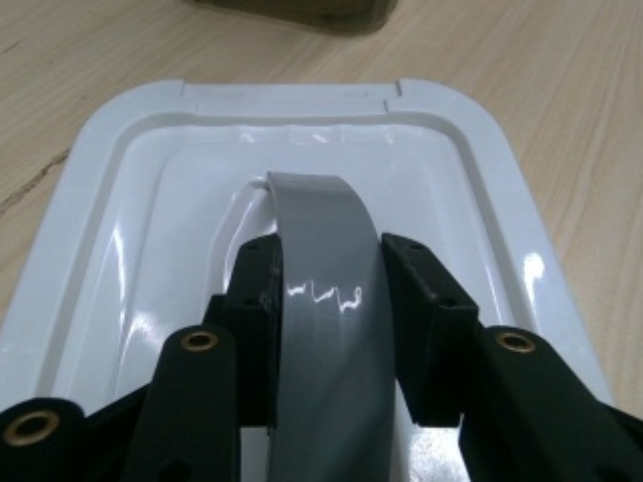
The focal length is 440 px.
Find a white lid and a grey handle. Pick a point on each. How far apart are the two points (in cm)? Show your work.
White lid: pixel (115, 229), depth ≈ 15.6 cm
Grey handle: pixel (328, 302), depth ≈ 7.9 cm
Offset in the image plane ≈ 7.2 cm
Depth offset = 15.6 - 7.9 = 7.7 cm
Total distance = √(offset in the image plane² + depth offset²) = √(7.2² + 7.7²) = 10.5 cm
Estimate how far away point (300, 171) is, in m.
0.170
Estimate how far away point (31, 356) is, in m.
0.128
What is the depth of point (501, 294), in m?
0.138
